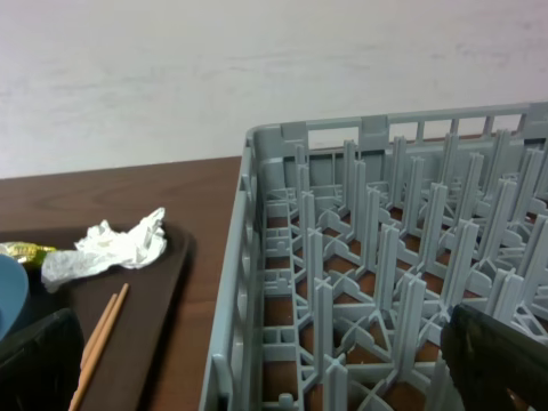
Are my finger tips less than 30 in off from the tissue @ column 113, row 244?
A) Yes
B) No
A
Can you confirm the chopsticks @ column 102, row 332 lies to the right of the end effector?
A) No
B) Yes
A
How far must I push the gripper forward so the fingertips line up with the chopsticks @ column 102, row 332?
A) 11.7 in
B) 6.5 in
C) 3.7 in
B
